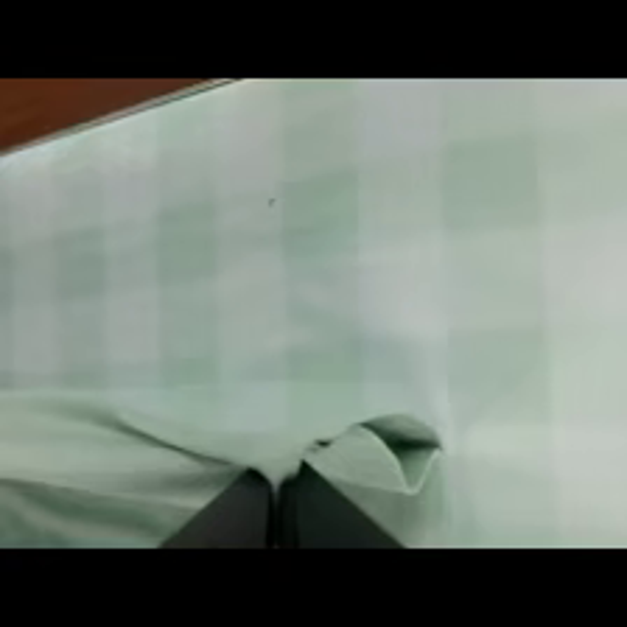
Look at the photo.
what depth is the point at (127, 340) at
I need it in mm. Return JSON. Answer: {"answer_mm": 373}
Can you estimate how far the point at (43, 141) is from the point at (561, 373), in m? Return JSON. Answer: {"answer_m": 0.332}
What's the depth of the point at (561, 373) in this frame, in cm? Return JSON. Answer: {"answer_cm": 26.1}
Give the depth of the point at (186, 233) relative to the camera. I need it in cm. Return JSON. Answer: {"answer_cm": 35.2}
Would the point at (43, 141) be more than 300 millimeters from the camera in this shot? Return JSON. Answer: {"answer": true}
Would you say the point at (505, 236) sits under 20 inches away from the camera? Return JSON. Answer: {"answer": true}
